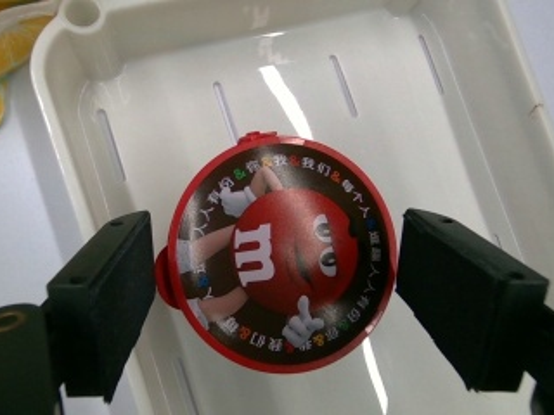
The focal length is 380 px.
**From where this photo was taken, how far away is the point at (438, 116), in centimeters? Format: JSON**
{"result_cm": 21.3}

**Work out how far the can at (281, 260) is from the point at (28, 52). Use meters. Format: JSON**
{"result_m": 0.147}

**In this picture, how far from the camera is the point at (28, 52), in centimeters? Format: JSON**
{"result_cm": 15.2}

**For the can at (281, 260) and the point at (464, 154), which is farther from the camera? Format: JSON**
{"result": "point at (464, 154)"}

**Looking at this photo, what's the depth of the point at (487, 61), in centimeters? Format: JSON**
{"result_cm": 19.7}

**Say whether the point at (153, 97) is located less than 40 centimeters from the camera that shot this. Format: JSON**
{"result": true}

